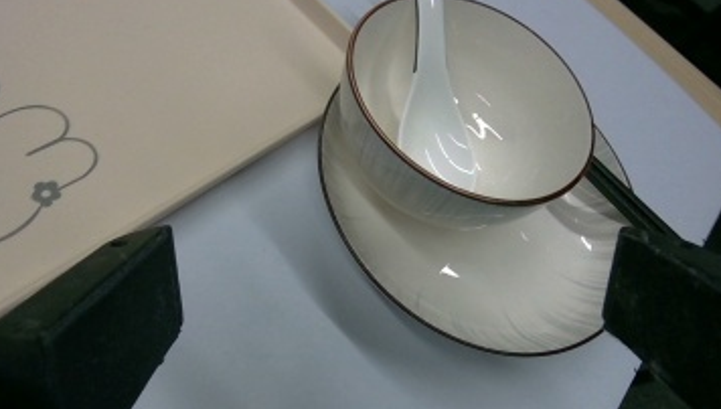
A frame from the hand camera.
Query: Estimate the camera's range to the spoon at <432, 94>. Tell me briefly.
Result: Somewhere near 222mm.
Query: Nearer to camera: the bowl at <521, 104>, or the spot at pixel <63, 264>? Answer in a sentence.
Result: That's the spot at pixel <63, 264>.
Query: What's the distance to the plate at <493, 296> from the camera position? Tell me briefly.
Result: 223mm.
